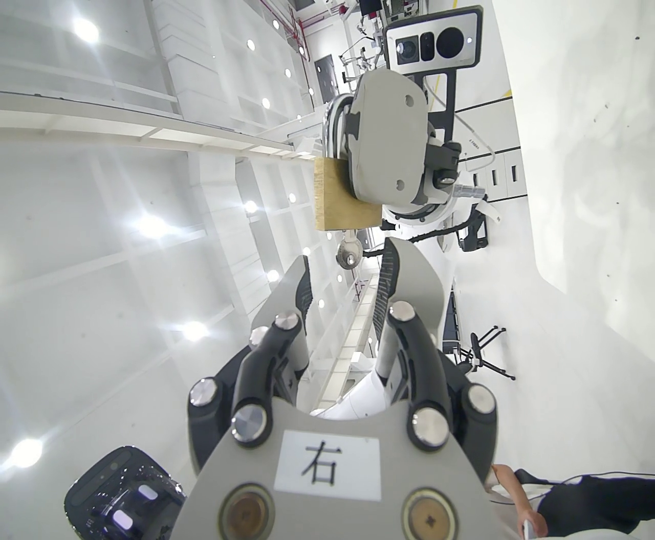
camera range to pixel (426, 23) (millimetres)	209
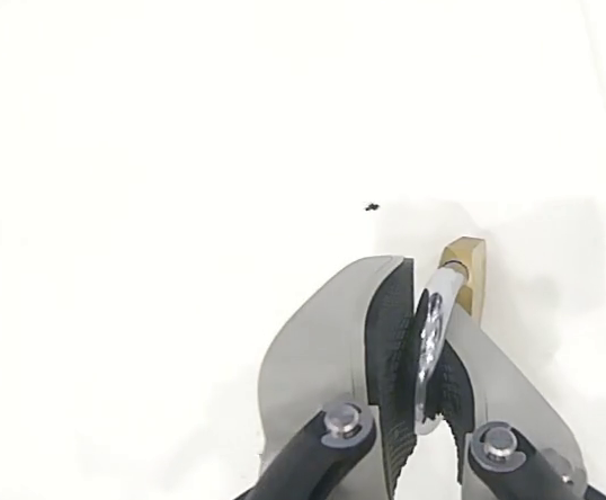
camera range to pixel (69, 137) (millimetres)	197
